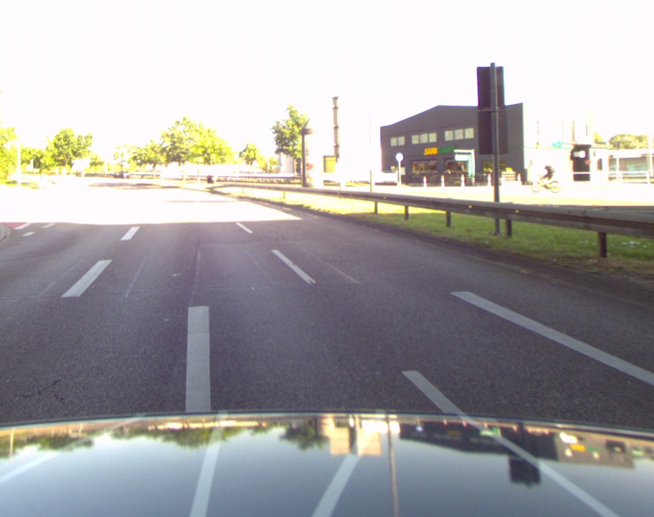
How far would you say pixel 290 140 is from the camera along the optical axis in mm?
54037

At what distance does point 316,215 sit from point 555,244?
9.01m

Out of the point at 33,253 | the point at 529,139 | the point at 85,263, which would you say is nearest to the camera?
the point at 85,263

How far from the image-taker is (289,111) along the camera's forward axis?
53724mm

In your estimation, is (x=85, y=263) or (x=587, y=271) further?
(x=85, y=263)

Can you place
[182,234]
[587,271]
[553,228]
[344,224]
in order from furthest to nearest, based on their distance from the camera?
[344,224] → [182,234] → [553,228] → [587,271]

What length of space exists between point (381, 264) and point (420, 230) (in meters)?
3.29

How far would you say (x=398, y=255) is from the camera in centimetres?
979

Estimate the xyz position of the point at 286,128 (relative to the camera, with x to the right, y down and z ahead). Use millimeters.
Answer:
(-4847, -15121, 53261)

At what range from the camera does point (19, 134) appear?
165 feet

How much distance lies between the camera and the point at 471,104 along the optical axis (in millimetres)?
48381

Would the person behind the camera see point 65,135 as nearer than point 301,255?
No

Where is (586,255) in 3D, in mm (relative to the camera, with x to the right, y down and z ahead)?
(4020, -153, 8762)

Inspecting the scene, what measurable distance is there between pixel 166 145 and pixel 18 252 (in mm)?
50861

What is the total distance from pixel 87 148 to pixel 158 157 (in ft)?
58.5

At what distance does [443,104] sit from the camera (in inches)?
1995

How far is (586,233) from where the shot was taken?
7500 millimetres

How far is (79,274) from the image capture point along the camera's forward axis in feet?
25.8

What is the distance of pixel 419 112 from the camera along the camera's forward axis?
53284 mm

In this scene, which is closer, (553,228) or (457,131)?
(553,228)

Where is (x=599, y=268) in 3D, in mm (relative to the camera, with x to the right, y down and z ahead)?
(3667, 39, 7686)

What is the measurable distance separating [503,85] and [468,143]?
135 feet

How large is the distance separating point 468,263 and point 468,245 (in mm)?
739
